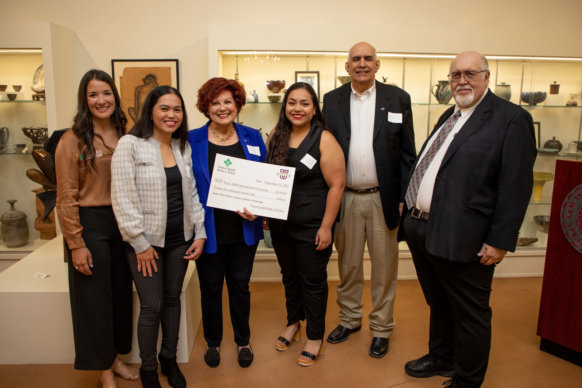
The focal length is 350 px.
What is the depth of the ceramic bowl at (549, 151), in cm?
386.9
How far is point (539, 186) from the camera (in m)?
3.965
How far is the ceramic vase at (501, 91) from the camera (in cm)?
377.5
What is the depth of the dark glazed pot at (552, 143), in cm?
385.2
